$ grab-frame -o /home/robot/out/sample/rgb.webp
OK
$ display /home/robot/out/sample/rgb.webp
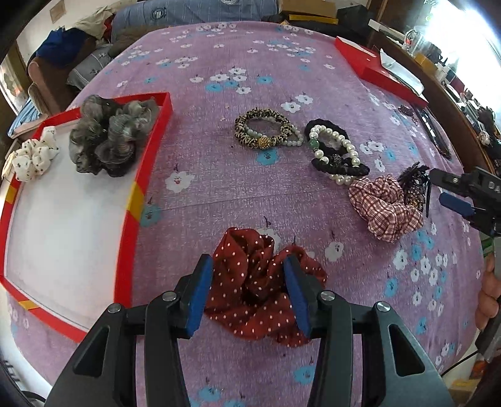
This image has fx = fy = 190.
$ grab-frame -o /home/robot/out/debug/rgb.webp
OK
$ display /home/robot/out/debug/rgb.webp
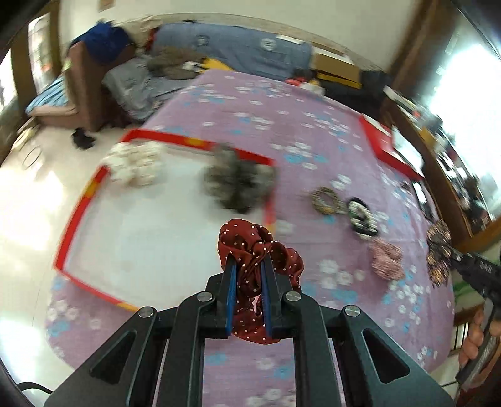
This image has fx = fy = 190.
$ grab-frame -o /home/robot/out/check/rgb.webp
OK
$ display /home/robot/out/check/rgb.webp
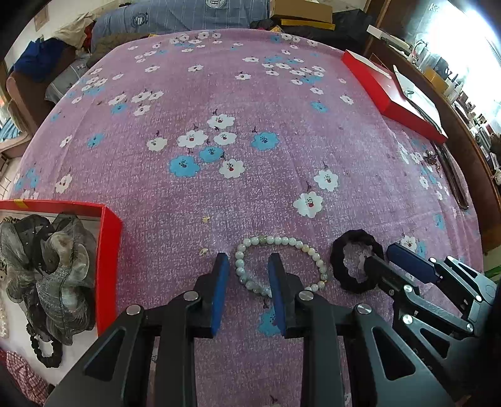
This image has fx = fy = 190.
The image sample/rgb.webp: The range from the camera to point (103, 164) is 139 millimeters.
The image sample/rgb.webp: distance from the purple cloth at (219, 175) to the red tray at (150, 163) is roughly 70 millimeters
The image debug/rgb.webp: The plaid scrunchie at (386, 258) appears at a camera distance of 259 millimeters.
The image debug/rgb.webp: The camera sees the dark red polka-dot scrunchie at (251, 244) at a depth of 114 millimeters.
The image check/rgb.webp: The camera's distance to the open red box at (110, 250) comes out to 105 millimeters.
